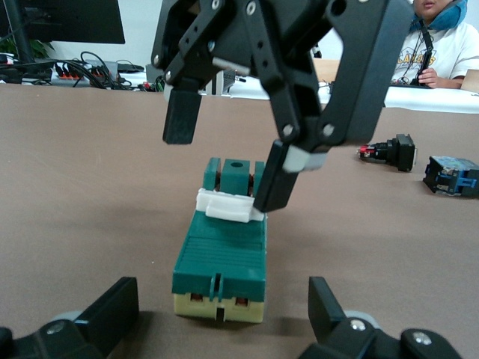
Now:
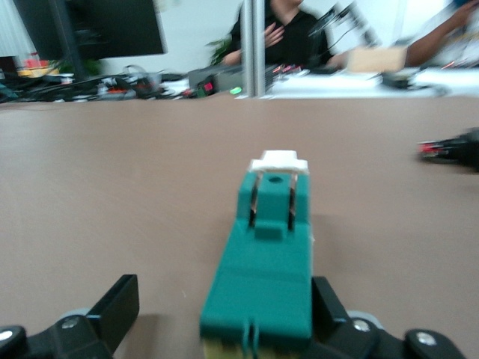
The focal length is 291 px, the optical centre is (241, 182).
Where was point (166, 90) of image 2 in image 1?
[123, 81]
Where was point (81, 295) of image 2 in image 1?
[50, 265]
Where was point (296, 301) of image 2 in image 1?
[254, 258]
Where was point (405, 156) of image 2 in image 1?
[346, 155]
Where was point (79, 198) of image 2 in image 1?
[38, 180]
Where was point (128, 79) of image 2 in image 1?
[82, 66]
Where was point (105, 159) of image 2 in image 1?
[63, 145]
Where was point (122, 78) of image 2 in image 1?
[75, 65]
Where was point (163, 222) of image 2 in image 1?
[128, 204]
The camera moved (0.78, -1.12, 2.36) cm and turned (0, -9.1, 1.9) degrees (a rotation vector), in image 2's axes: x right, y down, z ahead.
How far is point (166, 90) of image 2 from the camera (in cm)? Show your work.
Same point in image 1: (123, 81)
Lens distortion: small
With the camera's turn undone = (123, 81) rotated by (0, 9.1, -1.9) degrees = (171, 89)
Shift in x = 171 − 166 = 5 px, too small to triangulate
Depth ≈ 82.6 cm
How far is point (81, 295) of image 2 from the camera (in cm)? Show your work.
Same point in image 1: (50, 265)
Lens distortion: small
With the camera's turn undone = (50, 265) rotated by (0, 9.1, -1.9) degrees = (113, 263)
Shift in x = 113 − 81 = 32 px
Pixels from centre = 113 − 241 = -128 px
Depth = (focal length × move right − pixels from centre × move ahead) ÷ shift = (291 × 0.78 − (-128) × 2.36) ÷ 32 = (226.98 − (-302.08)) ÷ 32 = 529.06 ÷ 32 = 16.5 cm
